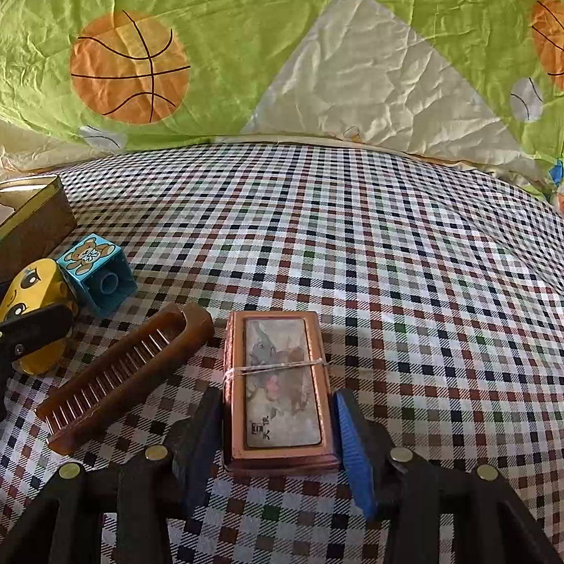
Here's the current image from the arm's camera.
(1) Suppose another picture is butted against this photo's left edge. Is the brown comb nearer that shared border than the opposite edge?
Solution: yes
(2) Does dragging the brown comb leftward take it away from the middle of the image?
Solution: yes
